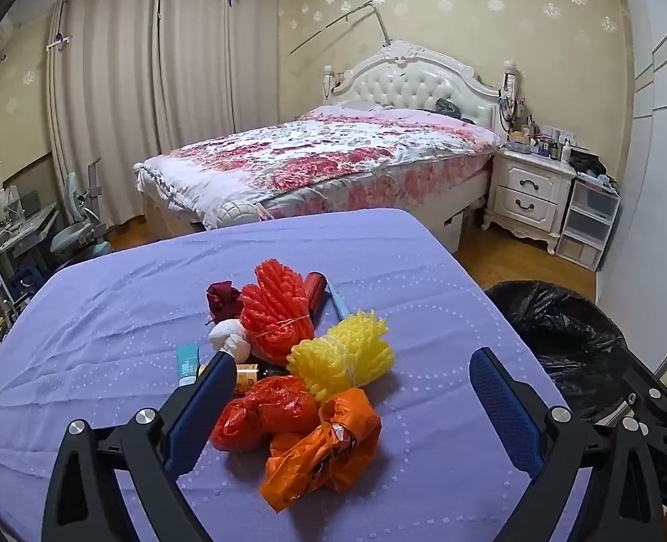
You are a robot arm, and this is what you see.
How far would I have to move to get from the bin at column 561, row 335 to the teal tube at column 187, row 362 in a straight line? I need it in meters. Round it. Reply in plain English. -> Straight-line distance, the bin at column 561, row 335 to the teal tube at column 187, row 362: 0.52 m.
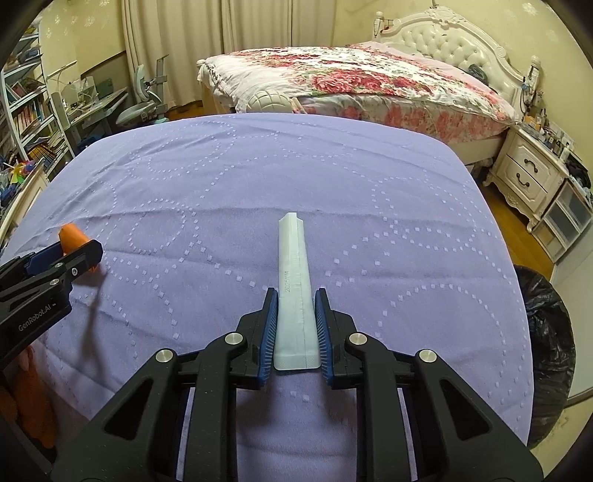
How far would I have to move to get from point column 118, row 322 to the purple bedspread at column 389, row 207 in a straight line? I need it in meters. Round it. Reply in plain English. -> Straight-line distance, point column 118, row 322 to the purple bedspread at column 389, row 207: 0.23 m.
